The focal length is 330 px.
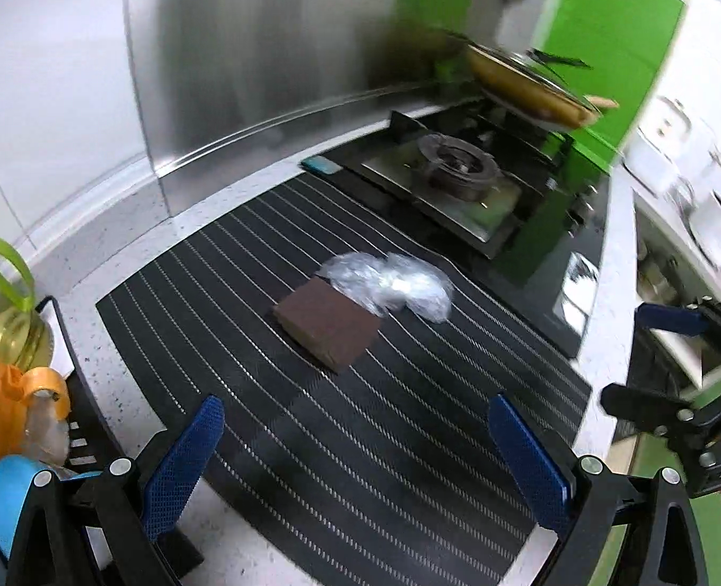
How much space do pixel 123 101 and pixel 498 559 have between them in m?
0.506

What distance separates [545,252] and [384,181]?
0.759ft

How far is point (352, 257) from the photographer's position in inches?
11.36

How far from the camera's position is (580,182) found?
1.851 feet

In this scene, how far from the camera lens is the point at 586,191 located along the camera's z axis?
1.601 ft

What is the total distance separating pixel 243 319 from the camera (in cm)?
26.8

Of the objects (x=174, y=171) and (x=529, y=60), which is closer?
(x=174, y=171)

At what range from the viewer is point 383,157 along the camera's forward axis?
430 millimetres

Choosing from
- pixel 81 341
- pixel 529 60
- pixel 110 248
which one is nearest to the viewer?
pixel 81 341

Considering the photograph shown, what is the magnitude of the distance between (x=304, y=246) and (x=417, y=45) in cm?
45.5

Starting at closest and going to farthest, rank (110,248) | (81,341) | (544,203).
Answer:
(81,341) < (110,248) < (544,203)

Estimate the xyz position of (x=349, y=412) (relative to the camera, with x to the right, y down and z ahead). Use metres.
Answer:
(-0.008, 0.090, 0.236)

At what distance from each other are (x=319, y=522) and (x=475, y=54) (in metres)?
0.762

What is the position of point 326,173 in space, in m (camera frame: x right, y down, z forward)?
(-0.043, -0.153, 0.396)

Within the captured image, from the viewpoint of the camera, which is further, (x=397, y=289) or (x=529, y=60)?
(x=529, y=60)

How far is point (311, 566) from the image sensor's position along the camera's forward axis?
0.163 m

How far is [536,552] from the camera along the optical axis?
17.7cm

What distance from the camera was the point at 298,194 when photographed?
0.375 metres

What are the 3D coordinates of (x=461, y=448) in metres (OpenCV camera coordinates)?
(0.081, 0.123, 0.230)

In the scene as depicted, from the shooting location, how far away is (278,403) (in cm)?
23.1

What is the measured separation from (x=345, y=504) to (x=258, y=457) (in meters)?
0.070

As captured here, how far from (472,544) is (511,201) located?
0.423 meters
